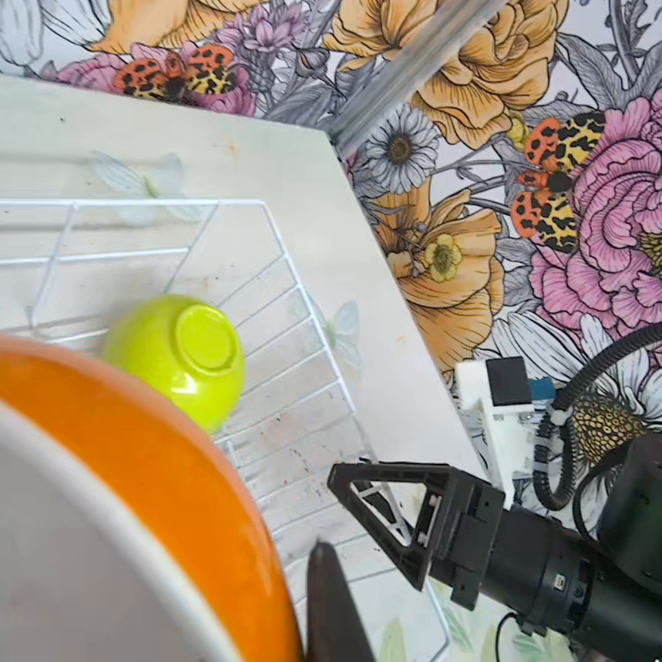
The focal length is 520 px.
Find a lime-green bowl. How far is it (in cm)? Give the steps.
Location: (176, 343)
Endpoints: (128, 312), (241, 390)
Span in pixels = √((241 - 128)² + (390 - 312)²) = 137 px
Real span ≈ 9.9 cm
Distance from the camera = focal length × real span / span in pixels = 520 × 9.9 / 137 = 37.6 cm
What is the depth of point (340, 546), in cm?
46.6
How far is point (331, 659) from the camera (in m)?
0.067
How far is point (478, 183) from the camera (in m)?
0.705
